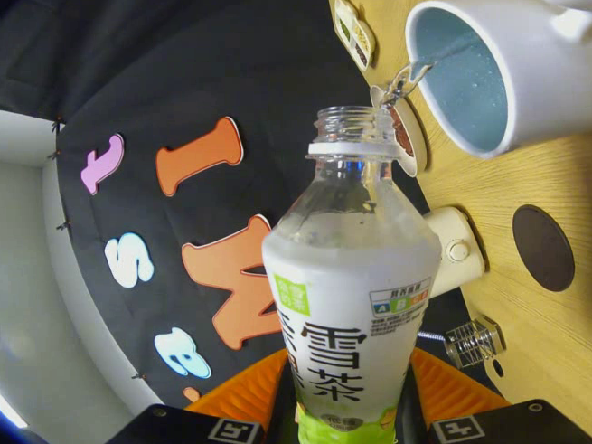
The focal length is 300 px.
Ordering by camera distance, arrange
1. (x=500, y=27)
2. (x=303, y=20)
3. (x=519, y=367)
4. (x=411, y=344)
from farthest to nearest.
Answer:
(x=303, y=20)
(x=519, y=367)
(x=411, y=344)
(x=500, y=27)

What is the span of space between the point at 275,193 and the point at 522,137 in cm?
64.0

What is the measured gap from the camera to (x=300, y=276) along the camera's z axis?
78 mm

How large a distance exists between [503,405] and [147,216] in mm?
921

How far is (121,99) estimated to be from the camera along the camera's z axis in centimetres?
86.0

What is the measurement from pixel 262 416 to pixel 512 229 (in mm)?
295

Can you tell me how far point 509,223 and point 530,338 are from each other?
17.5 cm

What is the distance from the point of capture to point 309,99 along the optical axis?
26.39 inches

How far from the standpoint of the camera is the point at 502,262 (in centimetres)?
29.2

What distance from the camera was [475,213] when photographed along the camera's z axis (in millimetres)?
329

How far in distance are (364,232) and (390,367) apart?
0.188ft

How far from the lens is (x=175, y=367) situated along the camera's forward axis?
0.844m

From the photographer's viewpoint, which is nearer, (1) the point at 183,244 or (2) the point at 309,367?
(2) the point at 309,367

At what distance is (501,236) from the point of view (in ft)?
0.902

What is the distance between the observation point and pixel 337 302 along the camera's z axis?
76mm

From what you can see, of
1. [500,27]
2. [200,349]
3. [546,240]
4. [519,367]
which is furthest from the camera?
[200,349]

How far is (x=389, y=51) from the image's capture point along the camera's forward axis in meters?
0.400

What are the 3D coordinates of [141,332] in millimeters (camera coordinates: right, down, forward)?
(-567, 433, 880)

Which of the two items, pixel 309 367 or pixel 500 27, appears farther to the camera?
pixel 309 367

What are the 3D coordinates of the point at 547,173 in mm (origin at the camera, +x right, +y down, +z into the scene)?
(180, -43, 156)

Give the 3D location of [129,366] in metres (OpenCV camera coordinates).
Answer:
(-0.731, 0.668, 0.948)

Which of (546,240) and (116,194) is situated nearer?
(546,240)

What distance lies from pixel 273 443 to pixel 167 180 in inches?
32.93
